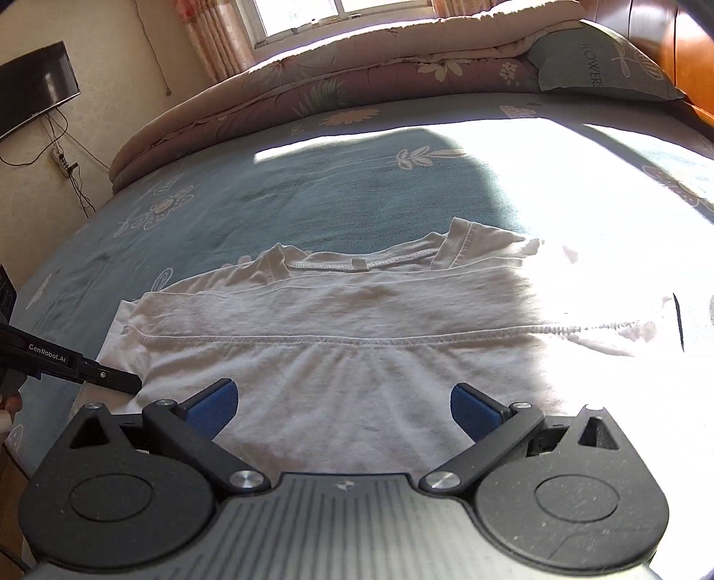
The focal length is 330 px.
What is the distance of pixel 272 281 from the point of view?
308 millimetres

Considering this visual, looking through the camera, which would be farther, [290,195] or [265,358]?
[290,195]

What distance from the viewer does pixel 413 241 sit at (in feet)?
0.939

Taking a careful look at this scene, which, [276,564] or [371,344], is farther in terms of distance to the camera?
[371,344]

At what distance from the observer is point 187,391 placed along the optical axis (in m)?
0.230

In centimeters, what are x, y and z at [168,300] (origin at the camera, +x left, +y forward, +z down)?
(19.2, 32.8, -0.6)

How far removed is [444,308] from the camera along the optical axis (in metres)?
0.211

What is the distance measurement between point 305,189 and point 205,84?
2526 mm

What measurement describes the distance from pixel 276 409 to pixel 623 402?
210 mm

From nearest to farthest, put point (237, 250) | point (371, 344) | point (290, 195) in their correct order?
point (371, 344) → point (237, 250) → point (290, 195)

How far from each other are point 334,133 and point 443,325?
57.1 cm

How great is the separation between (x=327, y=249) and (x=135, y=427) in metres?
0.268

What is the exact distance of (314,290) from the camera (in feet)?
0.885

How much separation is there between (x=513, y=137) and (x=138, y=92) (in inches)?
98.00

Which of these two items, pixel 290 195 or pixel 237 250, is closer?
pixel 237 250

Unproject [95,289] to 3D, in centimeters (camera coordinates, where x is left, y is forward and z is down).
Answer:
(41.8, 44.4, -2.7)

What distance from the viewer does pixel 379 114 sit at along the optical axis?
0.668 meters

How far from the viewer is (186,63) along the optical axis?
1.894 meters

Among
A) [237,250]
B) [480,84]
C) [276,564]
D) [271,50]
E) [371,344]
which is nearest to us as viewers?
[276,564]

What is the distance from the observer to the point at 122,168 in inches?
45.90

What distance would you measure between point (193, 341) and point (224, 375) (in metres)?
0.062

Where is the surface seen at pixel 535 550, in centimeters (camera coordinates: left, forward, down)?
(-3.0, 3.5, 3.8)

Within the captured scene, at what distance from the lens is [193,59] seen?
1.900 m
